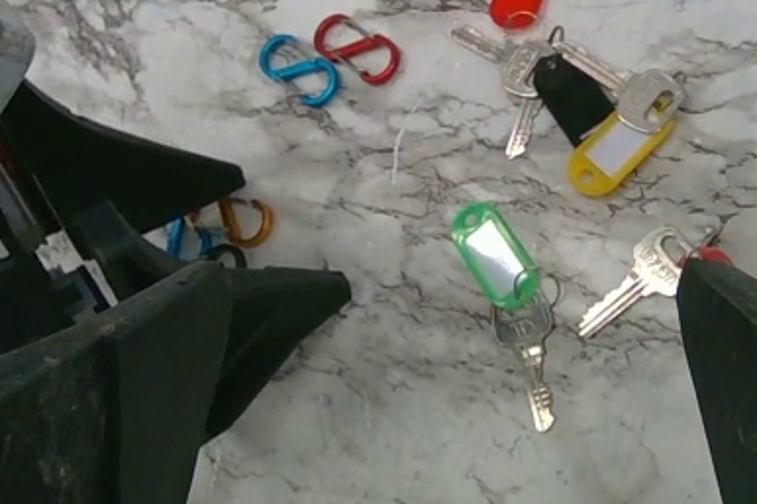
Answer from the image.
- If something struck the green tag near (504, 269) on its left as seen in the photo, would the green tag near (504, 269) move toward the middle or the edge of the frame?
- the edge
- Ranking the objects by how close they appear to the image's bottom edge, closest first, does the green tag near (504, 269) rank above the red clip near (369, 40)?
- yes
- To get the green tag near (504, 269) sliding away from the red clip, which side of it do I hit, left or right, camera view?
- left
